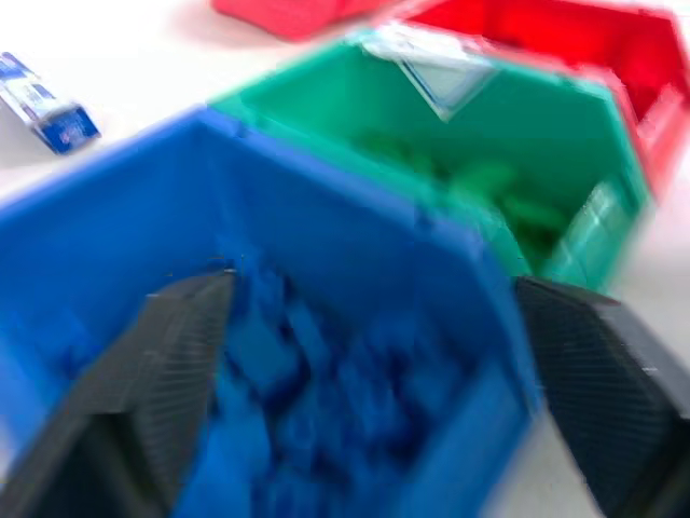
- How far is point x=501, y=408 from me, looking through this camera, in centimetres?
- Approx. 12.6 centimetres.
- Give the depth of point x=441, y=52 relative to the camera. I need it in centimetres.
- Approx. 23.9 centimetres.
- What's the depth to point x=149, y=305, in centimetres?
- Approx. 7.6 centimetres.
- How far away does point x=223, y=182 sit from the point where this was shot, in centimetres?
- Approx. 20.4 centimetres.
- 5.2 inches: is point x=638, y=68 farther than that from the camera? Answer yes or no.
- Yes.
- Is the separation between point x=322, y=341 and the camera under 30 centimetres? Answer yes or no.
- Yes.
